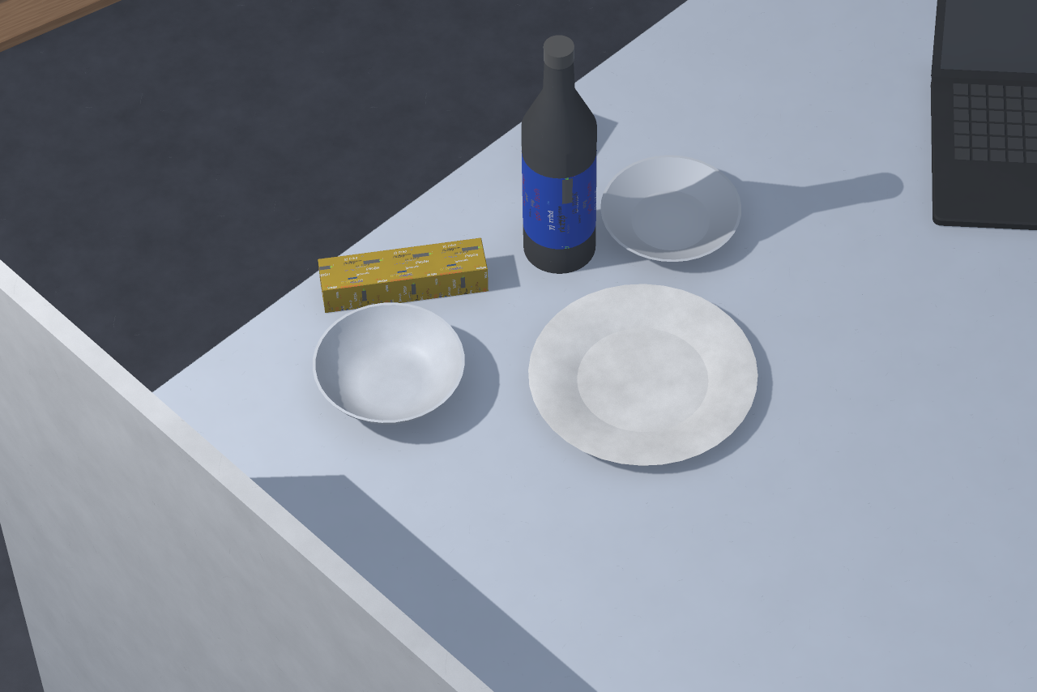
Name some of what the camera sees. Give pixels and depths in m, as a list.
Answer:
- bottle (559,168): 2.999 m
- bowl (388,363): 3.053 m

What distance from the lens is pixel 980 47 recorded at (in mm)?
3260

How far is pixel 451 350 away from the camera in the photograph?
119.40 inches

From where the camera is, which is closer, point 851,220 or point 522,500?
point 522,500

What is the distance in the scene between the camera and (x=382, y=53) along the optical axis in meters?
4.248

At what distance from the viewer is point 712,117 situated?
3.261m

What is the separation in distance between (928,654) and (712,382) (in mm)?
374

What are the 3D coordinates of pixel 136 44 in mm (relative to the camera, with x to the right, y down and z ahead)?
(-543, -428, 4264)

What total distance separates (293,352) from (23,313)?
53.2cm

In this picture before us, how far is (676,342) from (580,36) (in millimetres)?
1278

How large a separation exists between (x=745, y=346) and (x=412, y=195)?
112.0 cm

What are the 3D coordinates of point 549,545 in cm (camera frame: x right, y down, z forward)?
(3.0, 19.4, 291.6)

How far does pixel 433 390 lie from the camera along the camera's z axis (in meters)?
3.026

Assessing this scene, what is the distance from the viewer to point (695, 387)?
302.8 centimetres

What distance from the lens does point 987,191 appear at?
3.174 meters

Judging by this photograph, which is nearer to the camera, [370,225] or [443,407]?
[443,407]

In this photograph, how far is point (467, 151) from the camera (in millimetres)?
4131
